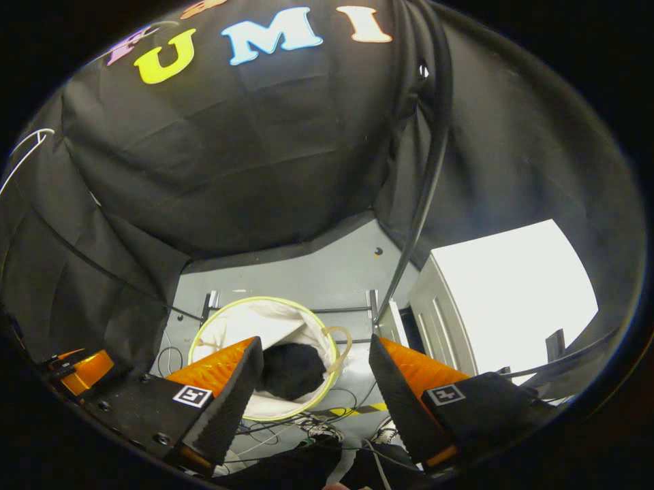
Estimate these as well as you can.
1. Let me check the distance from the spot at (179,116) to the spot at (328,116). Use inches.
22.7 inches
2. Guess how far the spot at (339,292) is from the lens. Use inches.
39.7 inches
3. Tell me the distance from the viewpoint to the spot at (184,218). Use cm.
84.6 centimeters
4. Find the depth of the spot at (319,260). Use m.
1.134 meters
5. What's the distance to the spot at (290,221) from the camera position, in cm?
105.7 centimeters
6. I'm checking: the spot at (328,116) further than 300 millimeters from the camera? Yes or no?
yes
